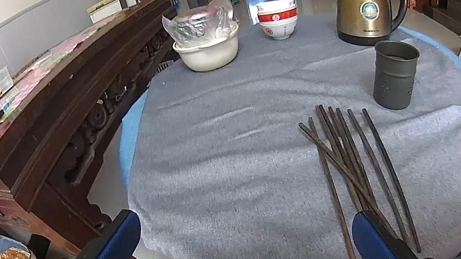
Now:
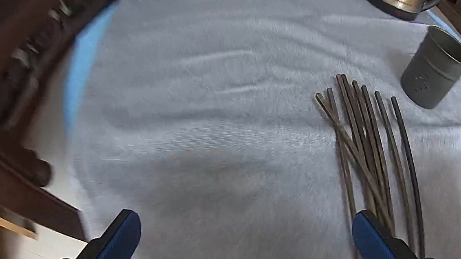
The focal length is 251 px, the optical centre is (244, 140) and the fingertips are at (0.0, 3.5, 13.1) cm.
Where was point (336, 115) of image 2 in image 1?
[316, 134]
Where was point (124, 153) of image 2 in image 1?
[168, 188]
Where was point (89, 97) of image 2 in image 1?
[138, 158]
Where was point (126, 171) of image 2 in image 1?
[171, 198]
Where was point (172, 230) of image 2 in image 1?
[204, 227]
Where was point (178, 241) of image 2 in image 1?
[209, 234]
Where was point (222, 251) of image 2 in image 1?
[240, 235]
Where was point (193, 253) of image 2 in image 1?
[219, 240]
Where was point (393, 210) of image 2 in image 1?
[373, 190]
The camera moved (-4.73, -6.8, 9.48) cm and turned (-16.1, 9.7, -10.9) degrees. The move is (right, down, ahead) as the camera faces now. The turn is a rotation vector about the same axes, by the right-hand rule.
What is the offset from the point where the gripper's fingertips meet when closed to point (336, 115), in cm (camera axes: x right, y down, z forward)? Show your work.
Match in image 1: (316, 134)
Lens distortion: small
Corrected for the turn = (316, 134) rotated by (16.1, -9.7, 10.9) degrees = (280, 73)
Shift in x = 280 - 336 = -56 px
Pixels from centre = 280 - 244 = 36 px
Depth = (focal length * move right - pixels from centre * move ahead) / shift = (251 * (-4.73) - 36 * 9.48) / (-56) = (-1187.23 - 341.28) / (-56) = -1528.51 / (-56) = 27.3 cm
Right of the camera: about 10.6 cm
Down from the camera: about -3.0 cm
From the fingertips = (right, down, depth) - fingertips = (10.6, -3.0, 27.3) - (0.0, 3.5, 13.1) = (10.6, -6.5, 14.2) cm
Is that point where the fingertips would close? no
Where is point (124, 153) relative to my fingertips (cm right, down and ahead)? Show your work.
Match in image 1: (168, 188)
Lens distortion: large, but it has little effect on this depth
Corrected for the turn = (168, 188) rotated by (16.1, -9.7, 10.9) degrees = (118, 97)
Shift in y = 97 - 153 = -56 px
Pixels from centre = 97 - 140 = -43 px
Depth = (focal length * move down - pixels from centre * move ahead) / shift = (251 * (-6.8) - (-43) * 9.48) / (-56) = (-1706.8 - (-407.64)) / (-56) = -1299.16 / (-56) = 23.2 cm
Right of the camera: about -12.1 cm
Down from the camera: about 1.2 cm
From the fingertips = (right, down, depth) - fingertips = (-12.1, 1.2, 23.2) - (0.0, 3.5, 13.1) = (-12.1, -2.3, 10.1) cm
Is that point where the fingertips would close? no
